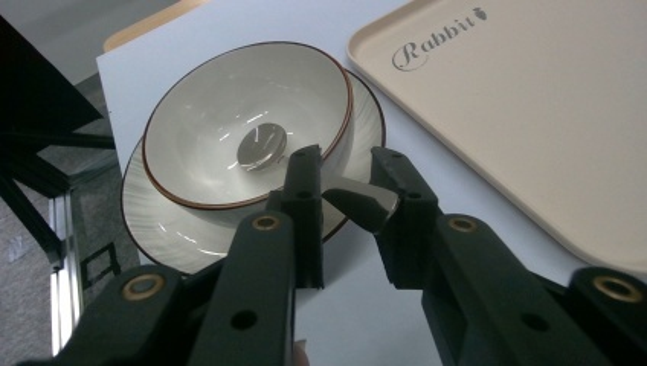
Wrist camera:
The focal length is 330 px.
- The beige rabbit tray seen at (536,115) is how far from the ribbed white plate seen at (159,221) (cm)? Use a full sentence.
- Measured in 3D, the distance from the ribbed white plate to the beige rabbit tray is 25.8 cm.
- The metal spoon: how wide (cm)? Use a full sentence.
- The metal spoon has a width of 3.6 cm.
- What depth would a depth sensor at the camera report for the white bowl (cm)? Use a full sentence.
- The photo places the white bowl at a depth of 21.2 cm.
